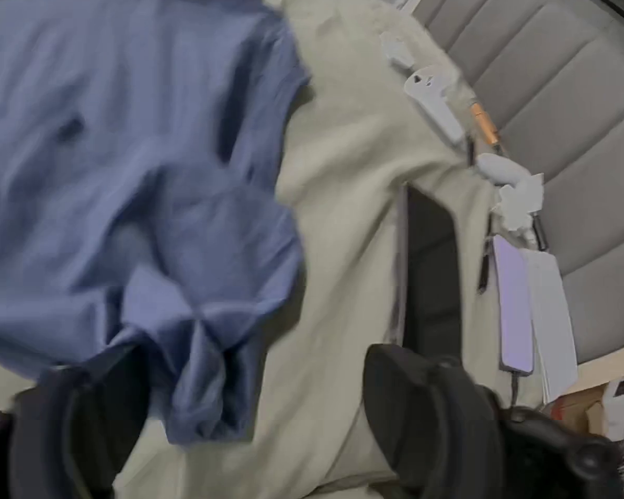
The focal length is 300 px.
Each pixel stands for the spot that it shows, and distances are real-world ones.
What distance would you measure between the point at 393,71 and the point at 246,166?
0.367 metres

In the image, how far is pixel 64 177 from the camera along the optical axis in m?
0.127

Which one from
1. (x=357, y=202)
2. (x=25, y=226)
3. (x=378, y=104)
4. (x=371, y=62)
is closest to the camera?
(x=25, y=226)

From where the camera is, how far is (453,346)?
0.225 metres

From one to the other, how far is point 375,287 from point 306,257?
0.191 ft

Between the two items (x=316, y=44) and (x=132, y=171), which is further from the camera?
(x=316, y=44)

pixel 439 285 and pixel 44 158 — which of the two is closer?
pixel 44 158

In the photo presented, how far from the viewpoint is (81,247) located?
158mm

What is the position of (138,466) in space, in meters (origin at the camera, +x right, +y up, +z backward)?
(-0.075, -0.108, -0.101)

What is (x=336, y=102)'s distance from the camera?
291mm

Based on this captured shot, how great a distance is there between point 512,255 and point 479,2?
68.8 cm

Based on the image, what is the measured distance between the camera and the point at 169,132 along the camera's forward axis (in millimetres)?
171

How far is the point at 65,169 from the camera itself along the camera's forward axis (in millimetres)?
128

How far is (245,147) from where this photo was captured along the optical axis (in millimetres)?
200

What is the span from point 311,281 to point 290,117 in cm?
14.8

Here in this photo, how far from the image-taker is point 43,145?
0.395 feet

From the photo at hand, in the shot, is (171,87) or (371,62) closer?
(171,87)

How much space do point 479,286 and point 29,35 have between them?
1.674ft

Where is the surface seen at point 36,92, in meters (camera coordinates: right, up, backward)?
(-0.196, 0.112, -0.128)

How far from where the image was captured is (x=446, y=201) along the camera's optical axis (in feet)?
1.017

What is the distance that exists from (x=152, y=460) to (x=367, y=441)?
0.409ft

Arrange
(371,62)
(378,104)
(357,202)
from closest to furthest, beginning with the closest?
(357,202) → (378,104) → (371,62)

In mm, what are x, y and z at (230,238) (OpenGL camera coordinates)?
(-59, 8, -212)
